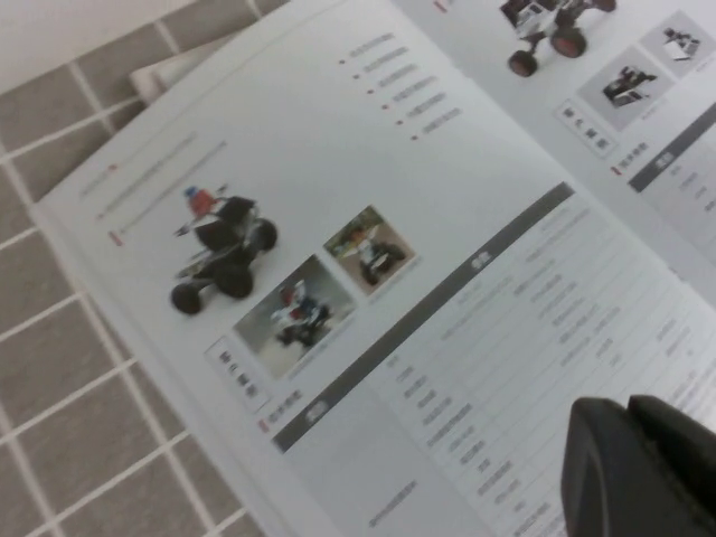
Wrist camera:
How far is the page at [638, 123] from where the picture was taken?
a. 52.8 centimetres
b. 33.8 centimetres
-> b
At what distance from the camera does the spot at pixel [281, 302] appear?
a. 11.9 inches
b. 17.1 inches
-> a
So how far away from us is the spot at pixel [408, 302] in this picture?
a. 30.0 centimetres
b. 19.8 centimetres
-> a
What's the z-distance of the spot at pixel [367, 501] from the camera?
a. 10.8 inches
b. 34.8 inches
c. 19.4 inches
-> a
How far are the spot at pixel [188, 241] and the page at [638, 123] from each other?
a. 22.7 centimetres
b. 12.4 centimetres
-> a
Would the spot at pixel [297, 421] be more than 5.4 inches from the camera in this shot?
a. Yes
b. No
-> a
